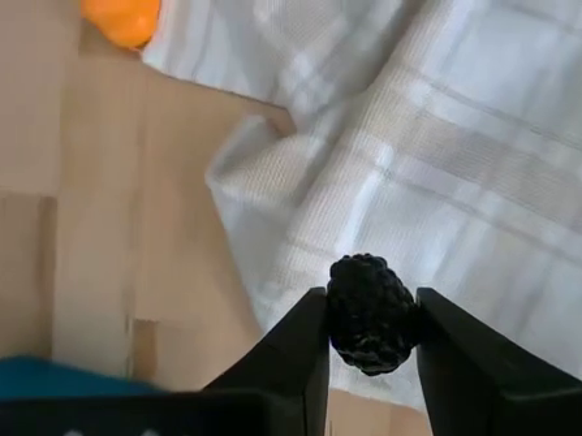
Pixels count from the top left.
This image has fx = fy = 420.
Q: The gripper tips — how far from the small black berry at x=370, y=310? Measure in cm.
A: 1.4 cm
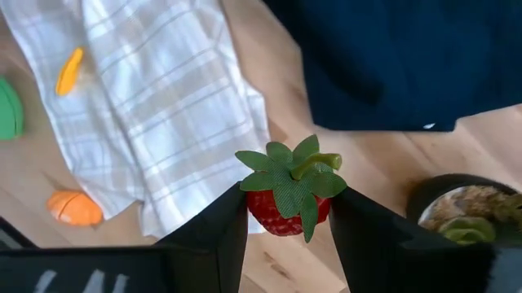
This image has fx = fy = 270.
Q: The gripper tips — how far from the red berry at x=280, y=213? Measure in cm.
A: 2.1 cm
